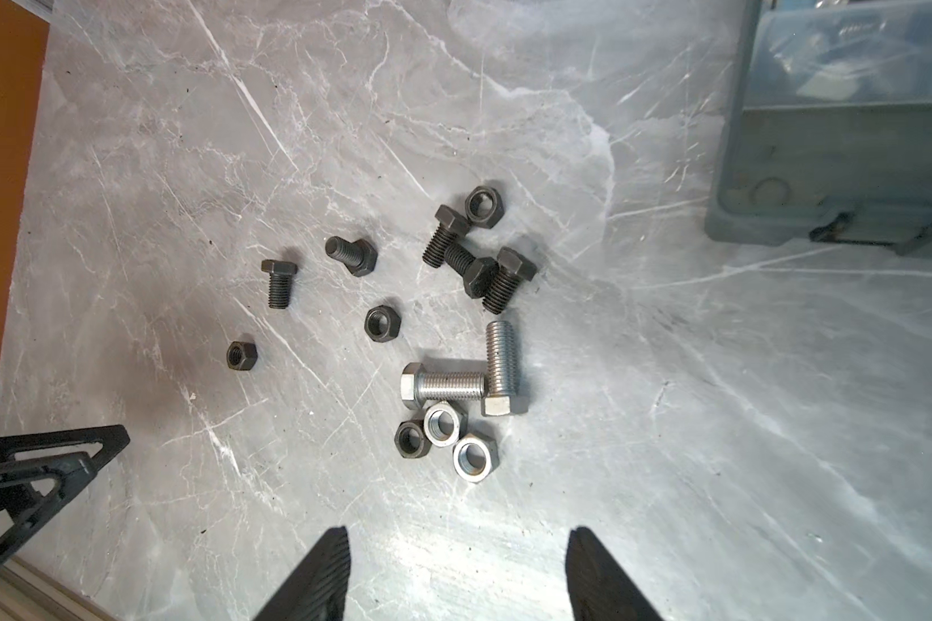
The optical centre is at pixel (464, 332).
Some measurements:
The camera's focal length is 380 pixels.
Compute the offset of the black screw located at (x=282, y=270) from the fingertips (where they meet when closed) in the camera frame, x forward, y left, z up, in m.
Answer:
(0.187, 0.128, 0.092)
